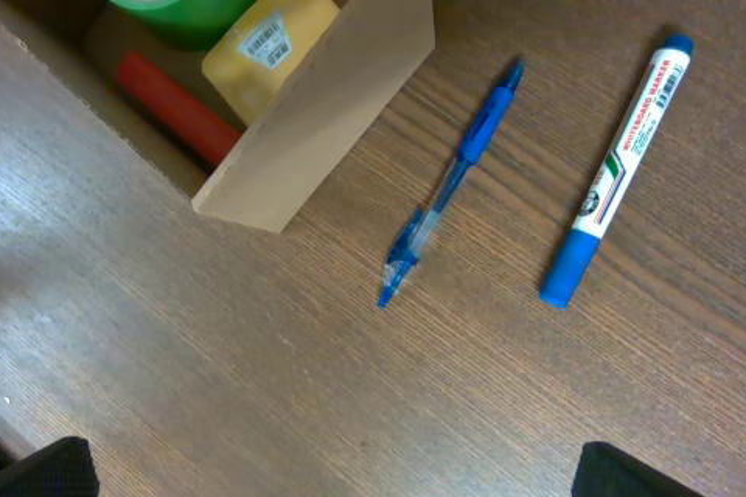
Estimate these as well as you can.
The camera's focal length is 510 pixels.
Relative to the gripper, the blue cap @ (578,250) is on the right.
In the pointing direction, the distance still to close between the jaws and the blue pen @ (406,253) is 0.179m.
The side of the gripper that the blue pen @ (406,253) is on is the right.
To grasp the blue-capped marker @ (672,59), the jaws have to slide right.
Only counting the approach direction, the blue cap @ (578,250) is forward of the fingertip plane by 0.158m.
